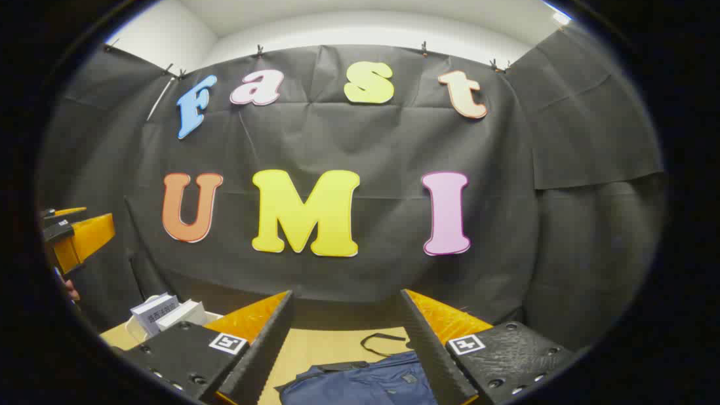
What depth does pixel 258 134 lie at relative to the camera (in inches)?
26.13

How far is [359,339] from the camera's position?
0.585 m

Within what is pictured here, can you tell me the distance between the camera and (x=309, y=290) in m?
0.628

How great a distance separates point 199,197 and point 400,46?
1.156 metres

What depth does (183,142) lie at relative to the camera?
0.624 m

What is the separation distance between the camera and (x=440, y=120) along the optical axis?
677mm

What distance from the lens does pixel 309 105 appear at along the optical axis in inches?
27.26

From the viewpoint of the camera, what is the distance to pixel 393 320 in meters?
0.664

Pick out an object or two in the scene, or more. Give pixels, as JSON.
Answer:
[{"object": "navy blue fabric schoolbag", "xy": [365, 392]}]

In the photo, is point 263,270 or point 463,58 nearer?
point 263,270

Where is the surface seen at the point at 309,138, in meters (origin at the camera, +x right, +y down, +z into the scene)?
(-0.173, -0.250, 0.680)

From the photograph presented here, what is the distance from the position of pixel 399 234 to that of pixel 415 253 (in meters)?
0.089

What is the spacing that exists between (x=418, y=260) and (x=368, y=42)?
1118mm

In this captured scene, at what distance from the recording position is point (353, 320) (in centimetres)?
64.3

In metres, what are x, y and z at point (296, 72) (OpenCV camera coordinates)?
(-0.262, -0.629, 0.706)

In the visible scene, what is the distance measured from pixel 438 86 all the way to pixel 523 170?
52.0cm
